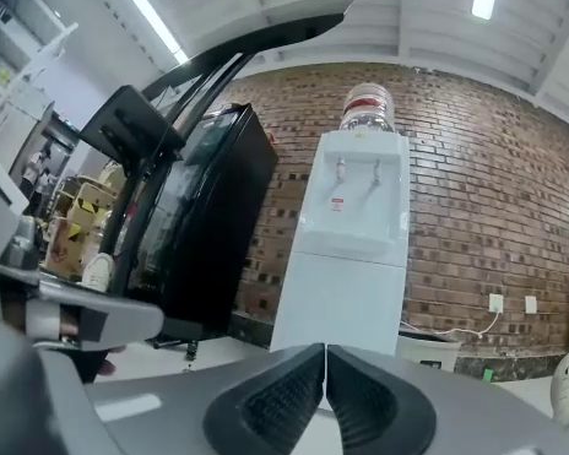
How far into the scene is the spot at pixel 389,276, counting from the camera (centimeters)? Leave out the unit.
36.5

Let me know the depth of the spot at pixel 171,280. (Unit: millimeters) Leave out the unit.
566

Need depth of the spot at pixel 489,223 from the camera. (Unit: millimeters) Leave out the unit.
593

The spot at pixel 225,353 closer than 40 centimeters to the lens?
No.

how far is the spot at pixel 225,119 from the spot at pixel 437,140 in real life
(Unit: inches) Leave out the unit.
46.7

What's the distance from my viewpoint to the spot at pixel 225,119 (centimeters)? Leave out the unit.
82.6

